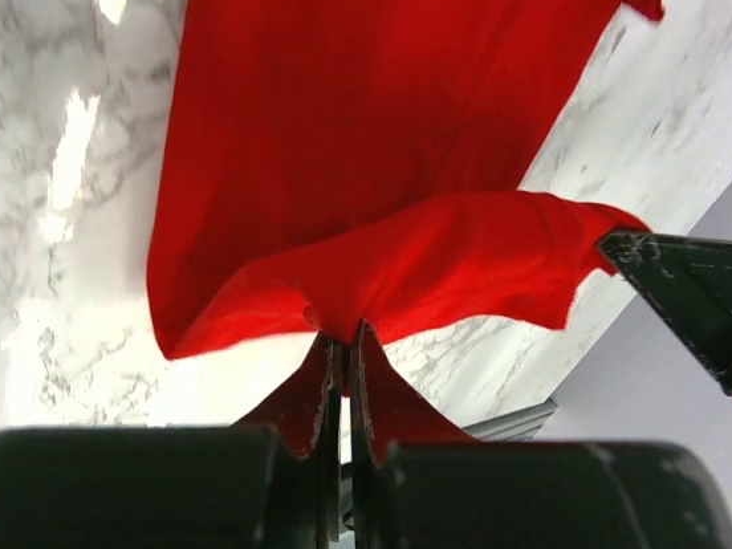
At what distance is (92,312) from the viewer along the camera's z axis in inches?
8.23

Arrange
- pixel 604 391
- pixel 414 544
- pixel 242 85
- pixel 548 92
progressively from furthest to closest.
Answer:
pixel 604 391 → pixel 548 92 → pixel 242 85 → pixel 414 544

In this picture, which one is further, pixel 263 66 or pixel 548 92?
pixel 548 92

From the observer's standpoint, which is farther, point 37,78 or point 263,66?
point 263,66

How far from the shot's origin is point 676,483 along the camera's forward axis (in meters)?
0.03

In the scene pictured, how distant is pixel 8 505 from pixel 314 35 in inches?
7.38

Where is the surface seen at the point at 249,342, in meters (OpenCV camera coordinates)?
(-0.063, 0.037, 0.281)

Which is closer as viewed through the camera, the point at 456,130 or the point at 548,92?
the point at 456,130

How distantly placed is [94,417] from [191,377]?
49 millimetres

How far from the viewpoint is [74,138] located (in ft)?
0.54

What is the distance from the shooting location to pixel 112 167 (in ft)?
0.58

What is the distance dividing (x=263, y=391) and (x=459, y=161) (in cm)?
17.8

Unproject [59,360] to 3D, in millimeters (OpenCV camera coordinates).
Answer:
(-129, 36, 214)

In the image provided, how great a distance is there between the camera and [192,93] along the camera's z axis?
174 millimetres

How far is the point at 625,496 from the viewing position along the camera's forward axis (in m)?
0.03

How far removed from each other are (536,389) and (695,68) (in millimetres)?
423

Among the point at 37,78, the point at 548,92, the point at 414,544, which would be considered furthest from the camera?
the point at 548,92

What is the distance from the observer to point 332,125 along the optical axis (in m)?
0.22

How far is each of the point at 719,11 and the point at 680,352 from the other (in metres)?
0.47

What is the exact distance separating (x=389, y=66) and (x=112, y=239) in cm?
13.0

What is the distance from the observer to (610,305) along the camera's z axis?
63.1 cm

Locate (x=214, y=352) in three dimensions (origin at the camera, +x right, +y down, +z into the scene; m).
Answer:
(-0.079, 0.040, 0.269)

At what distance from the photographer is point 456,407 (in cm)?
54.2
